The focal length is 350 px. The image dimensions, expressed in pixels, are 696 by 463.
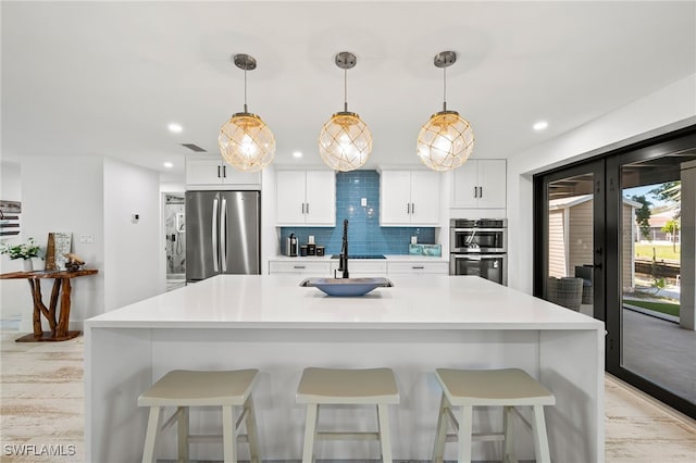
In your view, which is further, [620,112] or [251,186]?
[251,186]

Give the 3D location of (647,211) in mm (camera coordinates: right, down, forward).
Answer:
(2258, -152, 2604)

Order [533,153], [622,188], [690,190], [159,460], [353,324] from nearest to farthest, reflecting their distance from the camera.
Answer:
[353,324]
[159,460]
[690,190]
[622,188]
[533,153]

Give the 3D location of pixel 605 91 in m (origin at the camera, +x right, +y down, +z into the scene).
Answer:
(1.67, -0.91, 2.24)

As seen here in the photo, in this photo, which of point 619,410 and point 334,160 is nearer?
point 334,160

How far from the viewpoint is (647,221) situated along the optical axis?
261 centimetres

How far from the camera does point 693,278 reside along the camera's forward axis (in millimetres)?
2279

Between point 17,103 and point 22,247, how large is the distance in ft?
7.30

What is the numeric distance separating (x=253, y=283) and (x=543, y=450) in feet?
5.93

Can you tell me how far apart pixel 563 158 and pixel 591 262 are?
984 mm

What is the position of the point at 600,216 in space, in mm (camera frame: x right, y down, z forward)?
(2196, -128, 3000)

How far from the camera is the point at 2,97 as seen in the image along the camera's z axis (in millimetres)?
2377

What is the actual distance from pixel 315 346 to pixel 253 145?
1132 mm

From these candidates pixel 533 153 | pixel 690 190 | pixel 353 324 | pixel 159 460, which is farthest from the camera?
pixel 533 153

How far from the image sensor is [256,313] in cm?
146

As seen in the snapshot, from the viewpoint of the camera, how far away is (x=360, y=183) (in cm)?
498

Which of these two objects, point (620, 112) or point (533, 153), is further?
point (533, 153)

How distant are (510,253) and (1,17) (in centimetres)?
457

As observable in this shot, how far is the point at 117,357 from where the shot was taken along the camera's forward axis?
1.53 metres

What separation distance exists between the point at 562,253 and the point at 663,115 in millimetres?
1723

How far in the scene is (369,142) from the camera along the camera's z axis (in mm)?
1860

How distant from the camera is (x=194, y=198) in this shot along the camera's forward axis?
14.3ft

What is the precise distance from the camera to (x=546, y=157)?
3479mm
